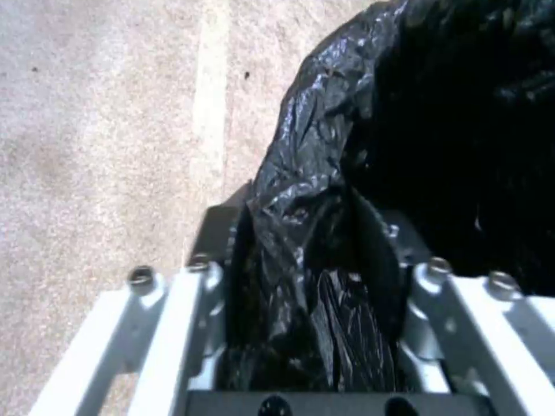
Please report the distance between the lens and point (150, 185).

About 357 millimetres

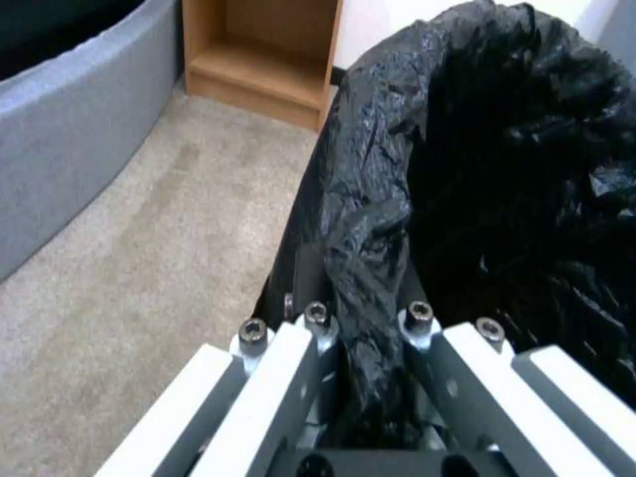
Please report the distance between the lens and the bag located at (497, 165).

About 199 millimetres

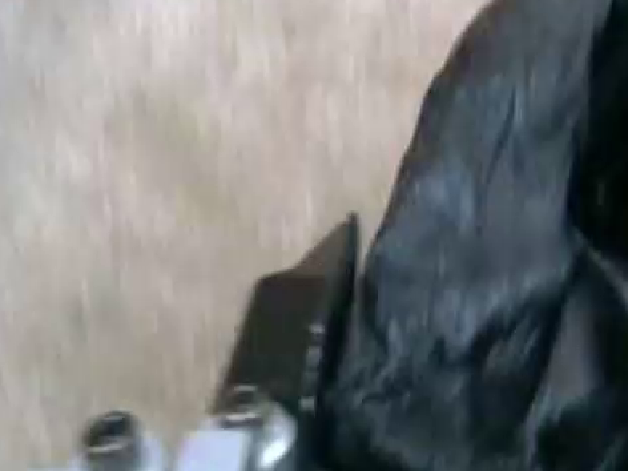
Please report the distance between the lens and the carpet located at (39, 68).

About 429 millimetres

